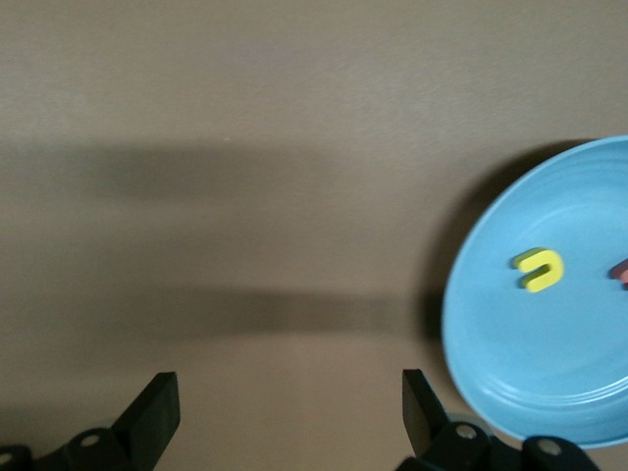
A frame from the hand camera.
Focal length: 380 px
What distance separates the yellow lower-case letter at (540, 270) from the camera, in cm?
It's 23.2 centimeters away.
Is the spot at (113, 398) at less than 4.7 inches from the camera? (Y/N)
N
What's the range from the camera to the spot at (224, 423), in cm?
It's roughly 25.6 centimeters from the lens.
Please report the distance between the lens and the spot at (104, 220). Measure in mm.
That's 219 millimeters.
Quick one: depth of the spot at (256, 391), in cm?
Around 25.1 centimeters.
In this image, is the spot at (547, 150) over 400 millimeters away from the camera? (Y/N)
N
